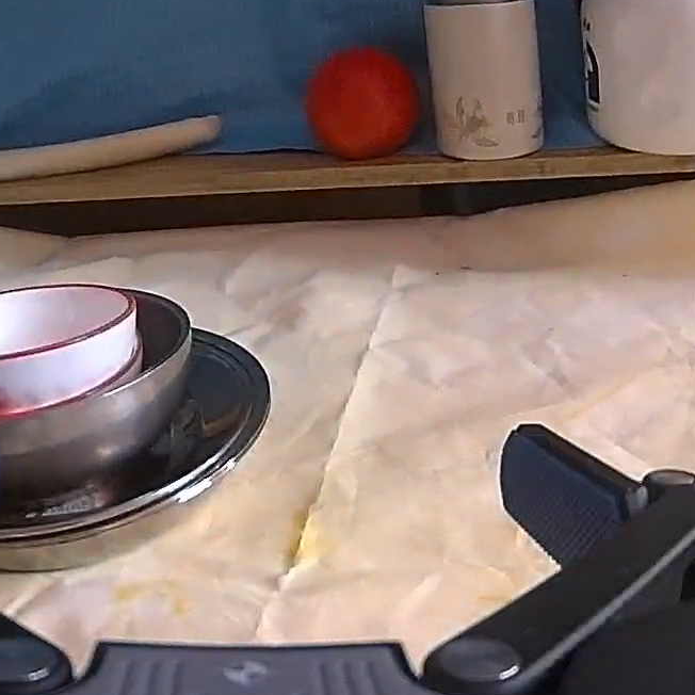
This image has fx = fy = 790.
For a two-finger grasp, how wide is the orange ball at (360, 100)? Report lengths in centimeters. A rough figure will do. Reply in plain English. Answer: The real-world width of the orange ball at (360, 100) is close to 7 centimeters.
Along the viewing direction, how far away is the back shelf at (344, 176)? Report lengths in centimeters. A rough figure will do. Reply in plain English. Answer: The back shelf at (344, 176) lies at roughly 47 centimeters from the camera.
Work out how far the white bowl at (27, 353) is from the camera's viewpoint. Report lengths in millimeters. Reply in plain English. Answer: The white bowl at (27, 353) sits 239 millimeters from the camera.
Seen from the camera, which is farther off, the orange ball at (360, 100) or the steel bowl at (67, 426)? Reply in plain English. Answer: In terms of distance to the camera, between the orange ball at (360, 100) and the steel bowl at (67, 426) the larger belongs to the orange ball.
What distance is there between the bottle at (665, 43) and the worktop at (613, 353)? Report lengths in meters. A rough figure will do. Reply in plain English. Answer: Going straight from the bottle at (665, 43) to the worktop at (613, 353) covers 0.17 meters.
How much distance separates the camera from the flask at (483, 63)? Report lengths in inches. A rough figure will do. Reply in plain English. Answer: The flask at (483, 63) sits 17 inches from the camera.
